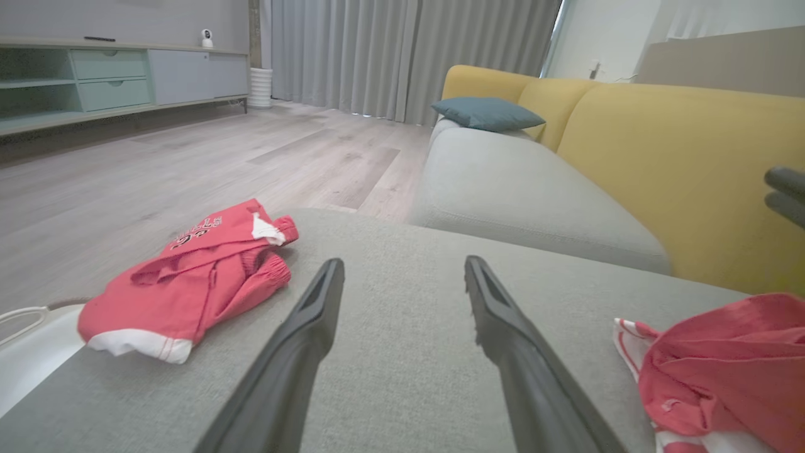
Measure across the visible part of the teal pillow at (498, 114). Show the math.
True size ≈ 53.9 cm
Endpoints: (440, 113), (539, 115)
Size in the image = √((539 - 440)² + (115 - 113)²) = 99 px
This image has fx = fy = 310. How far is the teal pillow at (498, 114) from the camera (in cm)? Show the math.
Distance = focal length × true size / size in the image = 310 × 53.9 / 99 = 168.8 cm
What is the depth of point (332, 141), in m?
2.330
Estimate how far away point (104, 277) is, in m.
0.778
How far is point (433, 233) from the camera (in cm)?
46.8
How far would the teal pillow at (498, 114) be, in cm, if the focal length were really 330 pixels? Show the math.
Distance = focal length × true size / size in the image = 330 × 53.9 / 99 = 179.7 cm
